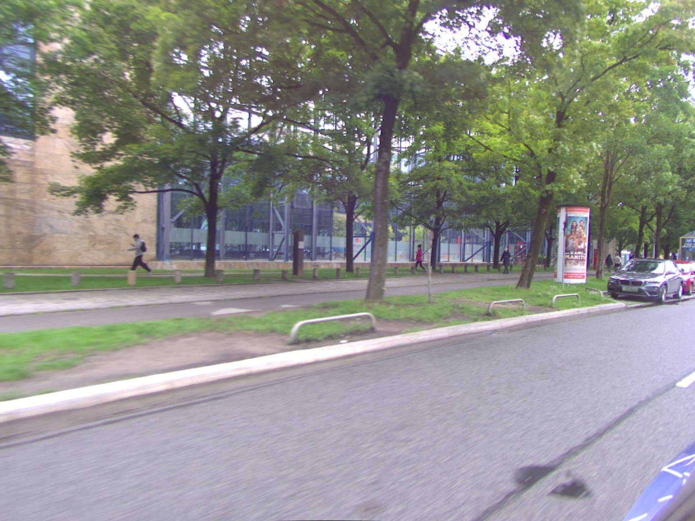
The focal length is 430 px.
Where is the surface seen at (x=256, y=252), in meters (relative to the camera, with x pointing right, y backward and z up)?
(-6.92, -32.50, 0.62)

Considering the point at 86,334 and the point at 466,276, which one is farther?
the point at 466,276

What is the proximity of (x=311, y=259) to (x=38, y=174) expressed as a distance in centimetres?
1780

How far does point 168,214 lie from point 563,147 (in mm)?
19260

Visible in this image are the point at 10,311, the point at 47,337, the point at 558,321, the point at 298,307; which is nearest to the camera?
the point at 47,337

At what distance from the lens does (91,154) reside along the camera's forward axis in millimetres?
13313

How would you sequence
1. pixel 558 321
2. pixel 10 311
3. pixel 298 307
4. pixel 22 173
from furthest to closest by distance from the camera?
pixel 22 173 → pixel 558 321 → pixel 298 307 → pixel 10 311

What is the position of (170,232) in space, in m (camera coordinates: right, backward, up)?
(-10.40, -24.90, 1.58)

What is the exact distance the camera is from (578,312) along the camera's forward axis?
1227 centimetres

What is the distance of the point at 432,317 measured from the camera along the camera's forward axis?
9571 mm

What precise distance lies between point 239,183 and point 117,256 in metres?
7.61

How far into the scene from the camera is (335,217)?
136 ft

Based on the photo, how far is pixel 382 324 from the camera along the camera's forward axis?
8.60 meters

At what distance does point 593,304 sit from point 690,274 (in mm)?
10389

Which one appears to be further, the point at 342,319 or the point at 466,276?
the point at 466,276

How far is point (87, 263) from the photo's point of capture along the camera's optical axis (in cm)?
2188

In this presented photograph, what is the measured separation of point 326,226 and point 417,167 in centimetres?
1278

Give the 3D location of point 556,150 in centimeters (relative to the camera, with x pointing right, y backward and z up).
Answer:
(714, -1502, 361)

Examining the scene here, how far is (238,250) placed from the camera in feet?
98.8

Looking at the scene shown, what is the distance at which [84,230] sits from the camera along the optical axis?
2174cm

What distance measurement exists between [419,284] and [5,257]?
19.2m

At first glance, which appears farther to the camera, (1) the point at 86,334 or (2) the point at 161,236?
(2) the point at 161,236

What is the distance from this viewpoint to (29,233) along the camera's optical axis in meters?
20.3
